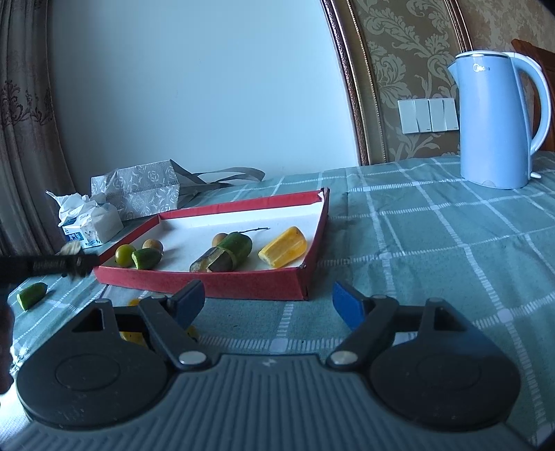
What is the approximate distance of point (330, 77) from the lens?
639mm

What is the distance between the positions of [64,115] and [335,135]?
48.21 inches

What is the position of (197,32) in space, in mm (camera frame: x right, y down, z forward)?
(-231, -616, 651)

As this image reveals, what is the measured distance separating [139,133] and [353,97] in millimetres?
751

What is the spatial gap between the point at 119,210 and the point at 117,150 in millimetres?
482

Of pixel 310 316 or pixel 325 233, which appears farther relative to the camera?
pixel 325 233

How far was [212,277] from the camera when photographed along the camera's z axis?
22.6cm

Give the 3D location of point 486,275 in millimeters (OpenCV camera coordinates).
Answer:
(195, 48, 167)

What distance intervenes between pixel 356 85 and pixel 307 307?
1.867 ft

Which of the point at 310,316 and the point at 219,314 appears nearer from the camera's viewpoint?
the point at 310,316

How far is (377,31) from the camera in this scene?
0.486 metres

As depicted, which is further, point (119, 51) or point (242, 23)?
point (119, 51)

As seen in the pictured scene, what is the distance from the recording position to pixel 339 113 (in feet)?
2.223

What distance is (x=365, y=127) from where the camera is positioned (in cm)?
59.4

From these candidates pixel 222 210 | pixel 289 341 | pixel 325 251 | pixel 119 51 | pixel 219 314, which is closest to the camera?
pixel 289 341

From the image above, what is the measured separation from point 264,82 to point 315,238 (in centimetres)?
62.0

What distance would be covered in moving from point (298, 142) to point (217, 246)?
1.812 ft

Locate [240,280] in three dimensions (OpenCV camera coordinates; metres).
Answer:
(-0.025, 0.051, 0.219)

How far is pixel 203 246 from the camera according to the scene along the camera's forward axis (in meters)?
0.362

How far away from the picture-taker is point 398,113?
56.6cm

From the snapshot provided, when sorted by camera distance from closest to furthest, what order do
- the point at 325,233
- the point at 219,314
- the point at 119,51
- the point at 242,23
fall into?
the point at 219,314 < the point at 325,233 < the point at 242,23 < the point at 119,51

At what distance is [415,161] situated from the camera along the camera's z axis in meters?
0.513

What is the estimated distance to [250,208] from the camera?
406 millimetres
